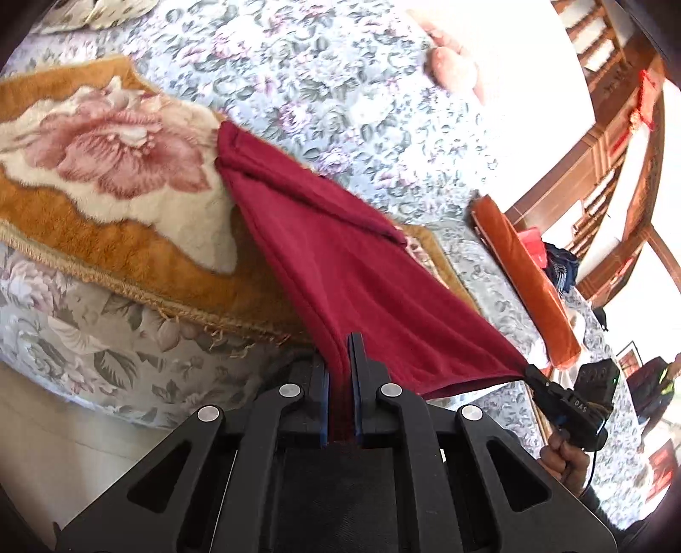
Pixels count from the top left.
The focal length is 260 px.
estimated depth of pixel x=133, y=248: 0.163 m
pixel x=364, y=388 depth (from camera): 0.085 m
deeper object, pixel x=170, y=303 vs pixel x=482, y=279: pixel x=482, y=279
Distance (pixel x=170, y=303, pixel x=364, y=388): 0.177 m
distance camera to pixel x=288, y=128: 0.532 m
spatial distance pixel x=482, y=279 to pixel x=133, y=248: 0.774 m
